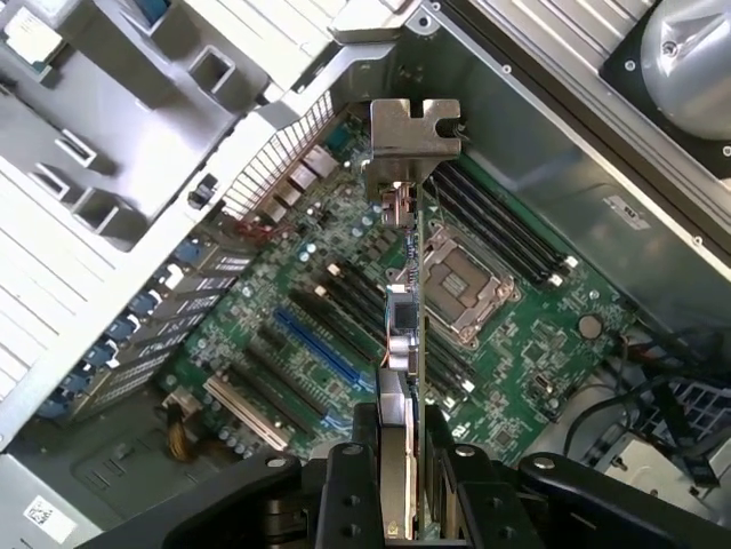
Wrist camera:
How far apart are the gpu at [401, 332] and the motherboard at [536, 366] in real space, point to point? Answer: 0.271 m
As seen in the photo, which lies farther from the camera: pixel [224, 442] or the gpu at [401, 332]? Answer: pixel [224, 442]
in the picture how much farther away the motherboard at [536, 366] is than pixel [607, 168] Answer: 0.150 m
